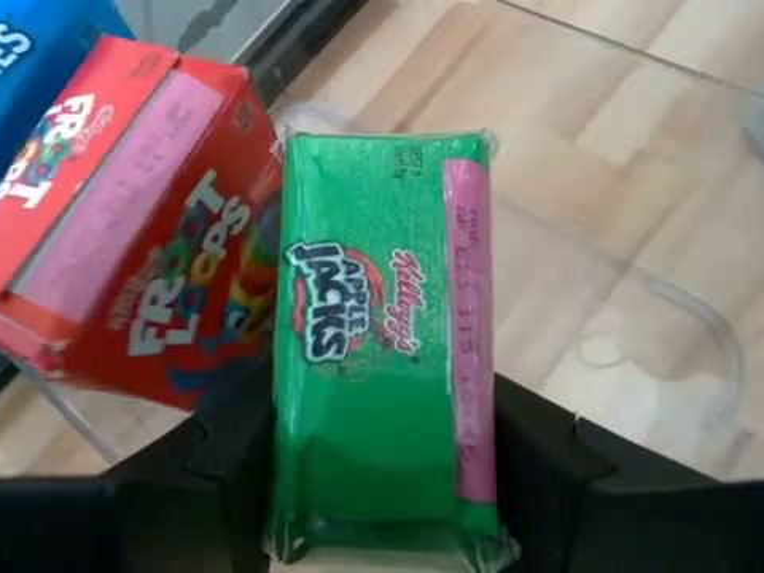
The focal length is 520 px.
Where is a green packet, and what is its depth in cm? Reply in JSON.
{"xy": [384, 304], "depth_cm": 7.7}
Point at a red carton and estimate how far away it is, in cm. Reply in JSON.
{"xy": [107, 271], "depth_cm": 9.2}
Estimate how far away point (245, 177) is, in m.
0.113
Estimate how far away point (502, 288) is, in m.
0.207
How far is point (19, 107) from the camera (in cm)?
11.3
